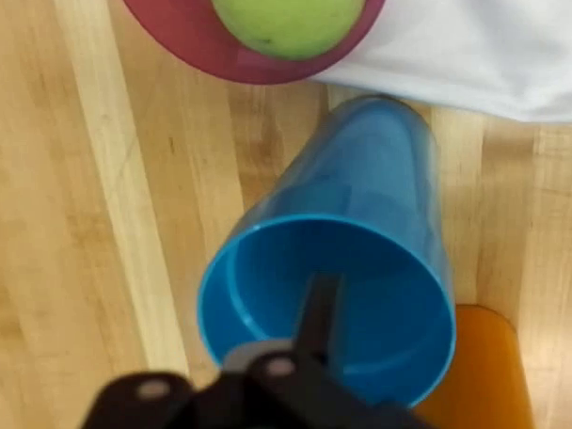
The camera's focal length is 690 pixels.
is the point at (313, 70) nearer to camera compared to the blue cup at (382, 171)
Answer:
No
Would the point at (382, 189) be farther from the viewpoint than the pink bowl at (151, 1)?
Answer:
No
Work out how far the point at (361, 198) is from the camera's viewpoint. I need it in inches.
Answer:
8.9 inches
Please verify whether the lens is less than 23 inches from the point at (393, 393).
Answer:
Yes
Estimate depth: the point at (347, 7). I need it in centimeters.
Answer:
27.5 centimeters
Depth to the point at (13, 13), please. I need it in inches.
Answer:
14.4 inches
